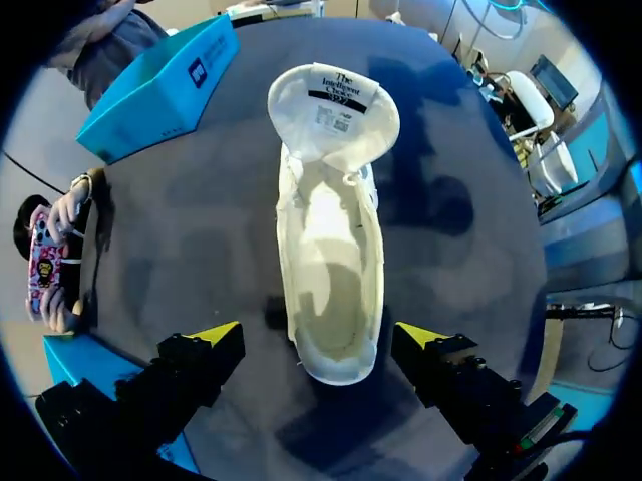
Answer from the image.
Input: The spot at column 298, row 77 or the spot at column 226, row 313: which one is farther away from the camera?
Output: spot at column 226, row 313
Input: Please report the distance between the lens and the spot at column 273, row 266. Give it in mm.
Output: 237
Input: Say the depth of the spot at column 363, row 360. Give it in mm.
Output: 113
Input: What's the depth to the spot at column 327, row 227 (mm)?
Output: 235
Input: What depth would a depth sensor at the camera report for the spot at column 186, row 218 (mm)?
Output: 254
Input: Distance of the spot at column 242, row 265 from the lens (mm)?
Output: 238
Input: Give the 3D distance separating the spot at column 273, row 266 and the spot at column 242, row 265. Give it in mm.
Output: 39
